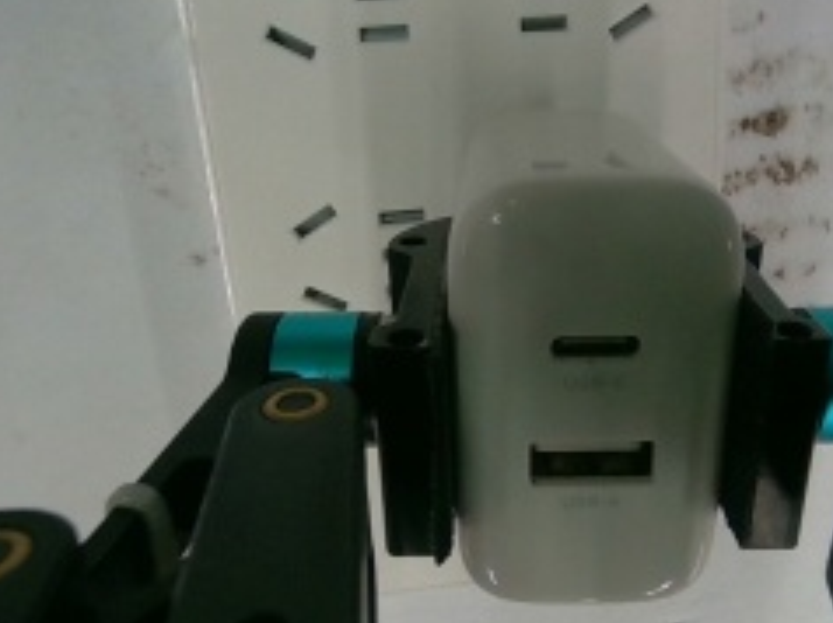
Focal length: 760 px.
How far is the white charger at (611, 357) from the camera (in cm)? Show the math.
Real span ≈ 3.1 cm
Endpoints: (456, 357), (729, 357)
Span in the image = 729 - 456 = 273 px
Distance from the camera = focal length * real span / span in the image = 760 * 3.1 / 273 = 8.6 cm
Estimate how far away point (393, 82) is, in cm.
12.0
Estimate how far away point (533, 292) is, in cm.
8.1
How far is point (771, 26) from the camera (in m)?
0.154
